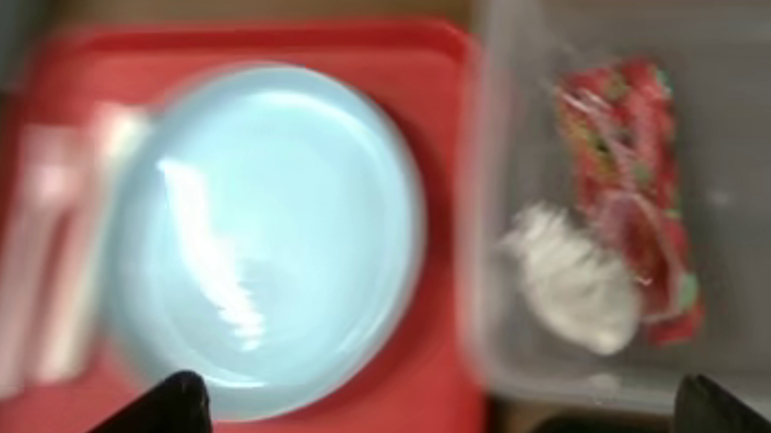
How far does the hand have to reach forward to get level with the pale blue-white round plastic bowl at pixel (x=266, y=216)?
26.2 cm
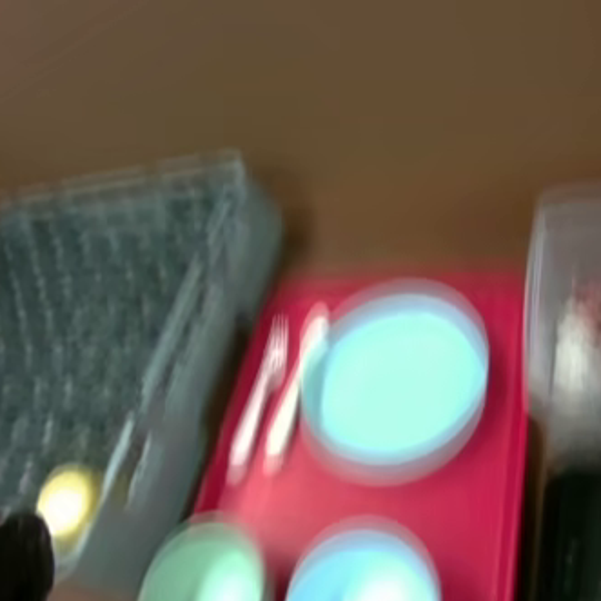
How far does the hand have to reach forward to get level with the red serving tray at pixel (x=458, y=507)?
30.8 cm
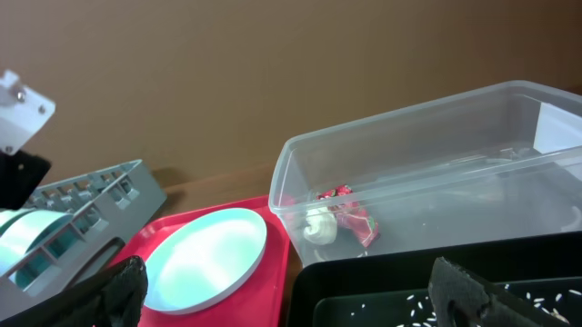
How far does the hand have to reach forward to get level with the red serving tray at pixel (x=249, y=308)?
15.0 cm
